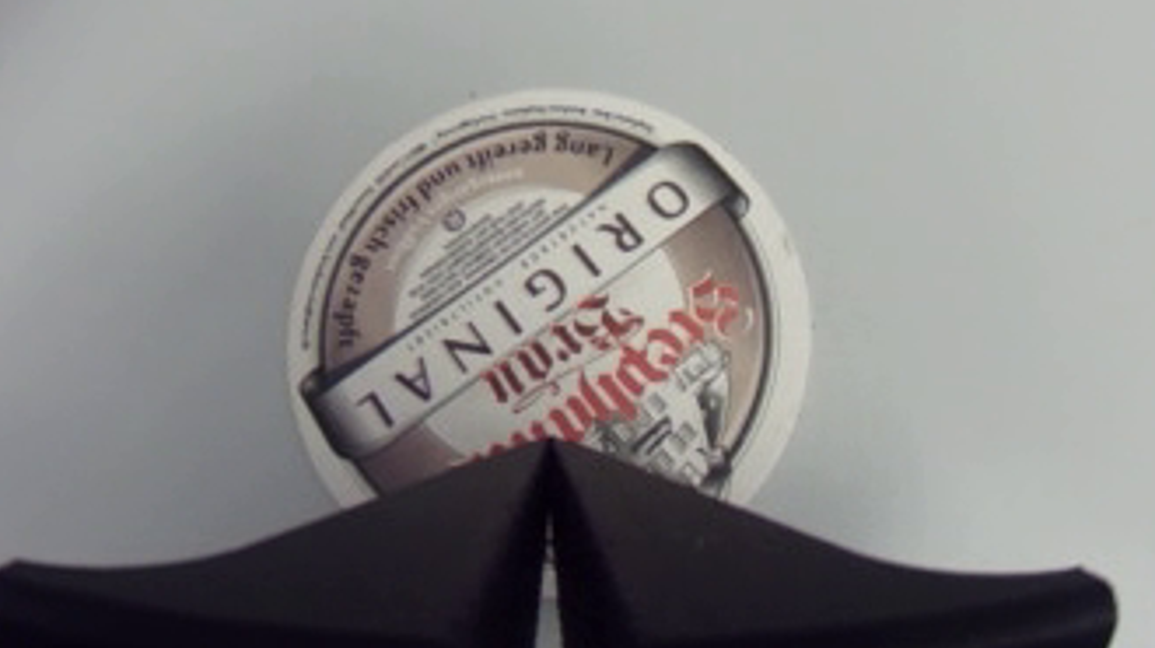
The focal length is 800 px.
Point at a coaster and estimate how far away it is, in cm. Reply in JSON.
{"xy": [547, 306], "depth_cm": 15.0}
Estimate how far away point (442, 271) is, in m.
0.155
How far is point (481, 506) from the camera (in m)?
0.094
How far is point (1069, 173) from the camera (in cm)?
14.6
